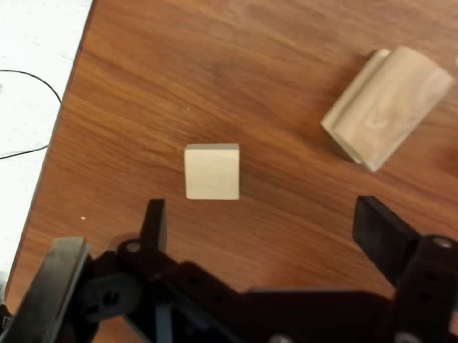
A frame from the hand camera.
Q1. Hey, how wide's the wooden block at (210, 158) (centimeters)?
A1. 2.9 cm

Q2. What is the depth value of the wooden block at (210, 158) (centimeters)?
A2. 18.0 cm

